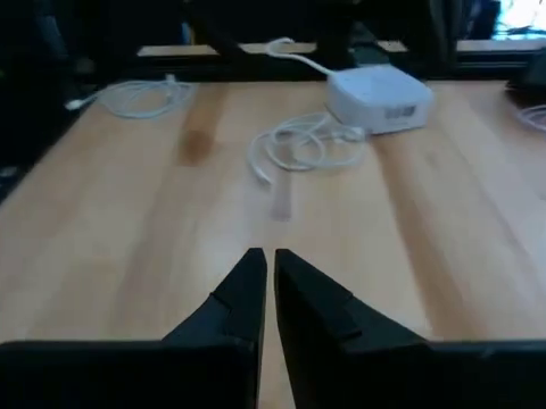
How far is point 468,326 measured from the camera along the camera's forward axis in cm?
25.8

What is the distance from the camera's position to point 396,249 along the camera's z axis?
0.31 meters

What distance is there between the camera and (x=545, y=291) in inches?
11.07

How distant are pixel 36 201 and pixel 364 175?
1.099 ft

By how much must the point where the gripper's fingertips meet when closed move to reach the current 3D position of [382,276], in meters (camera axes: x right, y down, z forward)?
(0.082, 0.037, 0.179)

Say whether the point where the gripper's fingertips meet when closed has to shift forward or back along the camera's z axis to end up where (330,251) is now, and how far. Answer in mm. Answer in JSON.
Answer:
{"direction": "forward", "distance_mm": 198}

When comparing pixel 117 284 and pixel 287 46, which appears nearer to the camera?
pixel 117 284

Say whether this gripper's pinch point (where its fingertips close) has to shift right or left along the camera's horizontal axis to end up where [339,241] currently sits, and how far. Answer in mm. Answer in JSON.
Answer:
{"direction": "right", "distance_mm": 54}

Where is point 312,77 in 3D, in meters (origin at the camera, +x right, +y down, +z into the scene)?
(0.059, -0.196, 0.575)

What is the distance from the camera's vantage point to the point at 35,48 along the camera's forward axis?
0.61 metres

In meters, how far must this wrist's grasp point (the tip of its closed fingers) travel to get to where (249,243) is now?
0.21

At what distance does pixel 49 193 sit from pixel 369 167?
0.34 meters

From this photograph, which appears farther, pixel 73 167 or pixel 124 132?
pixel 124 132

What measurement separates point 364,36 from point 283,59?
4.88 inches

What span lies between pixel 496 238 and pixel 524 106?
277 millimetres

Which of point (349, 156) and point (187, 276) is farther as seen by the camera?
point (349, 156)

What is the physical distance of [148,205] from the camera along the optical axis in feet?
1.16

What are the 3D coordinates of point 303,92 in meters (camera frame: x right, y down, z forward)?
(0.043, -0.163, 0.543)

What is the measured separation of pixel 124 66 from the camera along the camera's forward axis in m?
0.59

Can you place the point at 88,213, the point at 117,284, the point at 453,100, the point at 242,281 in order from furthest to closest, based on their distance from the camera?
the point at 453,100 > the point at 88,213 > the point at 117,284 > the point at 242,281

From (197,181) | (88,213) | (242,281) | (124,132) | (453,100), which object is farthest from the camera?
(453,100)

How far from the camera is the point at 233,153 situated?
41.9cm

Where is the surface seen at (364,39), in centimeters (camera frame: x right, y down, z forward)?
(13.5, -24.6, 55.8)

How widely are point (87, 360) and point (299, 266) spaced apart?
0.209ft

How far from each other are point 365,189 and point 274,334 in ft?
0.60

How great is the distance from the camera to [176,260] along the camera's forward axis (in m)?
0.30

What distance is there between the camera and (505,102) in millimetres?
509
